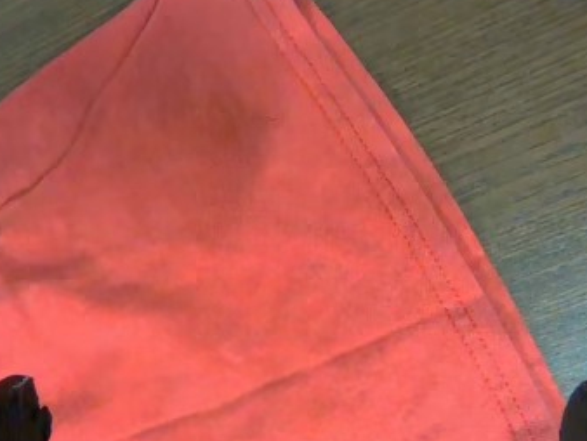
My fingers vs the red cloth at (181, 243): how far apart, left to right? I need it in millimeters. A rough figure will do.
left: 47 millimetres
Suppose you drive the end effector forward by 300 millimetres. Would you still come up short of the red cloth at (181, 243)? (Y/N)
N
